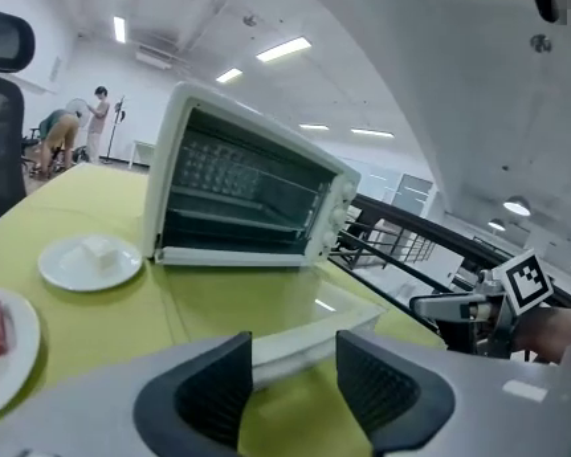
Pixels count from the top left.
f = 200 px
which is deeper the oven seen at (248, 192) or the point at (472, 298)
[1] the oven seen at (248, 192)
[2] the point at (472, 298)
[1]
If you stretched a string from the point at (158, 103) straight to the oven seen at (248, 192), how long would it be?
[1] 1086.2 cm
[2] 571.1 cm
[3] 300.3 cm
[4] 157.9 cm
[2]
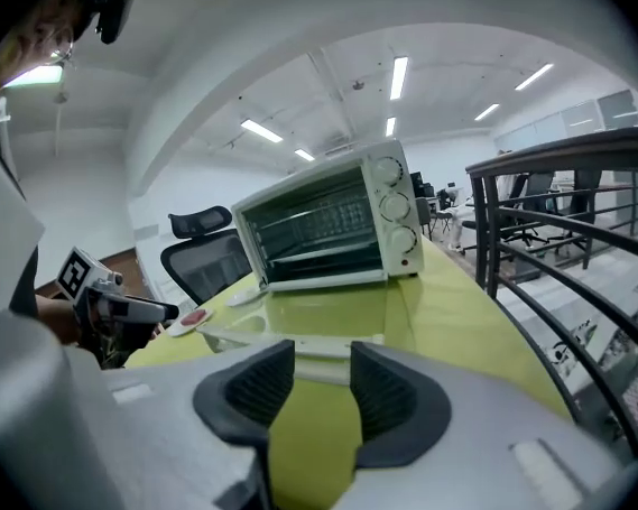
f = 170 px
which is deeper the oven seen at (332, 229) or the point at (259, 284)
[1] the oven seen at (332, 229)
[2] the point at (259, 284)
[1]
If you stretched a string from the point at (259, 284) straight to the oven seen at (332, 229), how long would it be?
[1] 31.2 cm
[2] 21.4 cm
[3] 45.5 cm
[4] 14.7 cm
[1]
